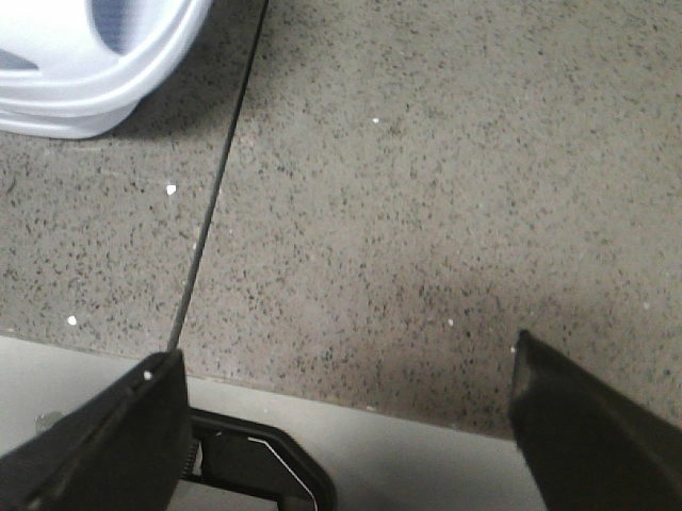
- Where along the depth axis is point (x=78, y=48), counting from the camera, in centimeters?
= 20.8
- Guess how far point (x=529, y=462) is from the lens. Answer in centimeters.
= 10.8
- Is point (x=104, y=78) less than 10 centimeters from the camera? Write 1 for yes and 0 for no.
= 0
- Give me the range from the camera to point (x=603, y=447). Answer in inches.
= 3.1
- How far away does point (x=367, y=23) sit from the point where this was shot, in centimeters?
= 29.5
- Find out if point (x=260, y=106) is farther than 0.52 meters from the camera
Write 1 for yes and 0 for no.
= 0
